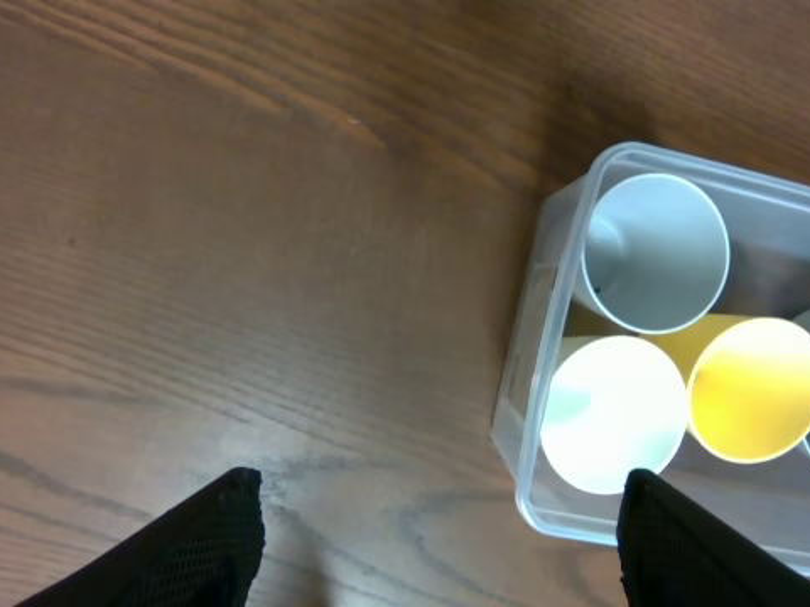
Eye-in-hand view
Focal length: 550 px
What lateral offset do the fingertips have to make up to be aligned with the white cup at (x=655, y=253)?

Right by 12.7 cm.

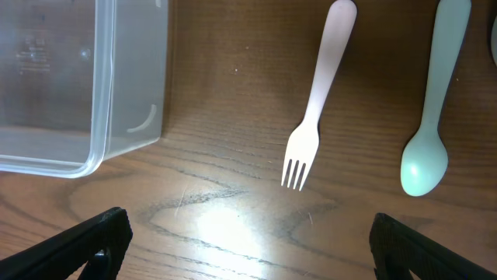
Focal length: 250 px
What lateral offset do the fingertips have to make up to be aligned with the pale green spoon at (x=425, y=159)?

Right by 14.2 cm.

